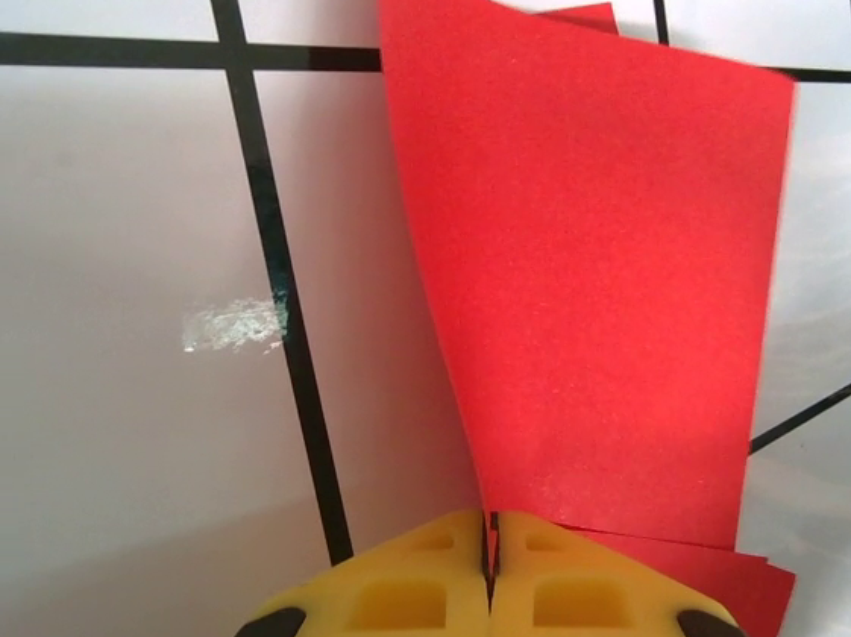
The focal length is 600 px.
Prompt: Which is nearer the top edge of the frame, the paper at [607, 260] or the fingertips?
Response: The paper at [607, 260].

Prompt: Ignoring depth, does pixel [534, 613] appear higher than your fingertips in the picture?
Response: No.

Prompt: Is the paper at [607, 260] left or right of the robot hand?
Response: Right.

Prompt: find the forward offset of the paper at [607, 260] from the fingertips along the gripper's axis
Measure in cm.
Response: Approx. 5.1 centimetres.

